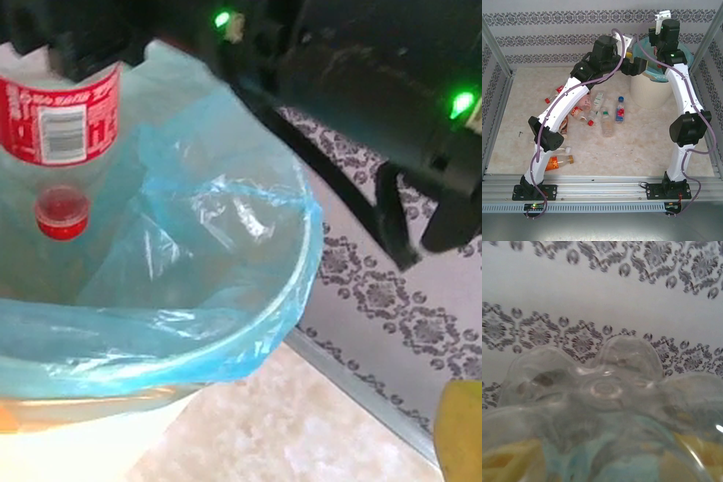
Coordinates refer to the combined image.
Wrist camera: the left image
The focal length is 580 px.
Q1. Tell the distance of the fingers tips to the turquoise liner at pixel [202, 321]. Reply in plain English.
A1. 5.5 in.

